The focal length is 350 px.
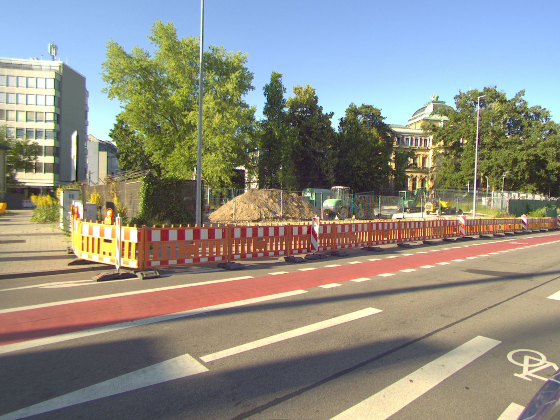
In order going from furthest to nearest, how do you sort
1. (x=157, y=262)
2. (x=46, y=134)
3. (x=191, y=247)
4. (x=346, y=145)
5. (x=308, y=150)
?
(x=46, y=134)
(x=346, y=145)
(x=308, y=150)
(x=191, y=247)
(x=157, y=262)

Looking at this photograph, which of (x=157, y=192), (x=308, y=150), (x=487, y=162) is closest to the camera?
(x=157, y=192)

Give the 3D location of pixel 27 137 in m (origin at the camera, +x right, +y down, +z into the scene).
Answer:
(-42.88, -11.81, 59.03)

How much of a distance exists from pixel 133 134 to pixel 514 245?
45.2 meters

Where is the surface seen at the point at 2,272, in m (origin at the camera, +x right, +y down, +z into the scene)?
(-6.05, 1.31, 7.62)

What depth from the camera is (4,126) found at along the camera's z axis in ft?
198

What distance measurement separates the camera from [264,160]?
45.2 meters

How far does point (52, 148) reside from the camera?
2695 inches

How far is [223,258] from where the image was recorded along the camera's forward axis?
9157 mm

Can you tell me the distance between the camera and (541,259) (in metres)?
10.6

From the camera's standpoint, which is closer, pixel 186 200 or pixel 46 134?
pixel 186 200

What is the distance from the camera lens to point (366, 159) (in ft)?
163

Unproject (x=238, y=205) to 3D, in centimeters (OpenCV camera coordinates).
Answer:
(-261, -29, 2216)

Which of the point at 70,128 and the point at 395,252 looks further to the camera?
the point at 70,128

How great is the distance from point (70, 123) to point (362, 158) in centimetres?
6182

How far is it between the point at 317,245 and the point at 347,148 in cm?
4025

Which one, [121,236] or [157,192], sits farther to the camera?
[157,192]

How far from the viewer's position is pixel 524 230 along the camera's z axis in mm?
24352

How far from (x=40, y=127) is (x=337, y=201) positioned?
6708 cm

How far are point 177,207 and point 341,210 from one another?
1622cm

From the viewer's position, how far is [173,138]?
40.0 metres

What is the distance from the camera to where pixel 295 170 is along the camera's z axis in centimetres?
5043

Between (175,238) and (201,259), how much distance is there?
85 cm
